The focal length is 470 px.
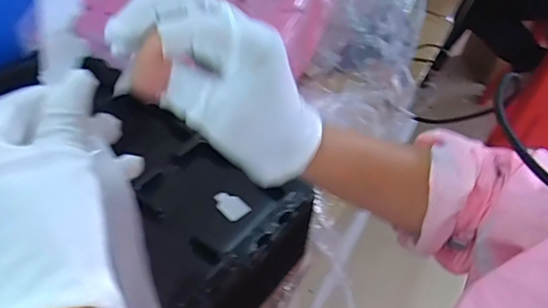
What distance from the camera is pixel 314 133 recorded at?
0.26m

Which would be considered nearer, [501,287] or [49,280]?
[49,280]

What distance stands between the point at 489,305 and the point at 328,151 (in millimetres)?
125

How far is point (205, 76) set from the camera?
0.793 ft

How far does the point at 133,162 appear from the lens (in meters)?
0.24

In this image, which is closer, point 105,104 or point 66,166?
point 66,166

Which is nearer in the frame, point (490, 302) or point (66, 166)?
point (66, 166)

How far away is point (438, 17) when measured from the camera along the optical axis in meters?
0.81

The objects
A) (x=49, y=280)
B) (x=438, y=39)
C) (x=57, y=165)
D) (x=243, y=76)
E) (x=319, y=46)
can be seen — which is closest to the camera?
(x=49, y=280)

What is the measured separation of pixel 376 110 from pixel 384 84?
2.39 inches

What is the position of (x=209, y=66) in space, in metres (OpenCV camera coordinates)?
(-0.033, -0.045, 0.239)

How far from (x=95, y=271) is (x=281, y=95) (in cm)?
12.1

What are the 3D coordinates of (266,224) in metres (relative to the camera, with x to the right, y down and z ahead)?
(-0.006, 0.054, 0.361)

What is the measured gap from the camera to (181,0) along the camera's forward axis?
9.46 inches

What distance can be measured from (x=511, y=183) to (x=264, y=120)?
0.575 feet

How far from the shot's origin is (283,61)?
0.24m

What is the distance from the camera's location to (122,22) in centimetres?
22.8

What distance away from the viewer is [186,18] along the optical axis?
237mm

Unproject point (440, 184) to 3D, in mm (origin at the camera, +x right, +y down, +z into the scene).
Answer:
(110, 20, 310)

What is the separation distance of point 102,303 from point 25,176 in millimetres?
57

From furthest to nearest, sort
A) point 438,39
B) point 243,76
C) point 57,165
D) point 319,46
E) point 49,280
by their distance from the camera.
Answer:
point 438,39, point 319,46, point 243,76, point 57,165, point 49,280

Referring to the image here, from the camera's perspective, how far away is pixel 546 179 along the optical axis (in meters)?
0.25

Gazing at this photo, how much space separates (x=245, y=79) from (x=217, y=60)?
0.02m
